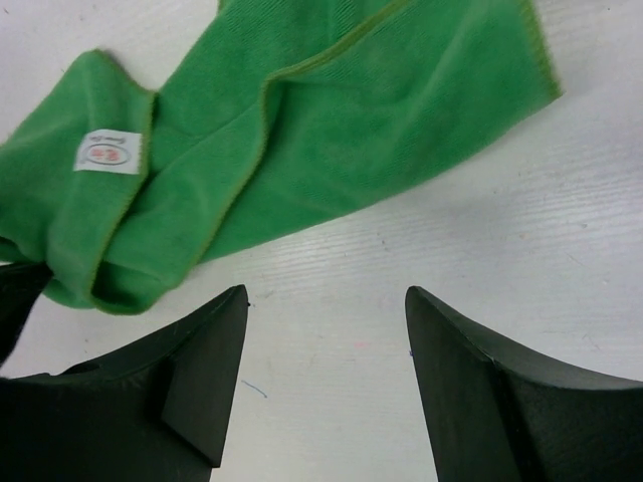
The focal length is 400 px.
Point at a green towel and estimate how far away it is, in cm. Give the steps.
Position in the image: (304, 110)
Endpoints: (214, 20), (309, 226)
Span in pixels = √((309 - 214)² + (226 - 20)²) = 227 px
True span ≈ 11.8 cm
Distance from the camera = focal length × true span / span in pixels = 400 × 11.8 / 227 = 20.8 cm
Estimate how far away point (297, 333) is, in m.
0.277
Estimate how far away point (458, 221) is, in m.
0.210
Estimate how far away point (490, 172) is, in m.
0.195
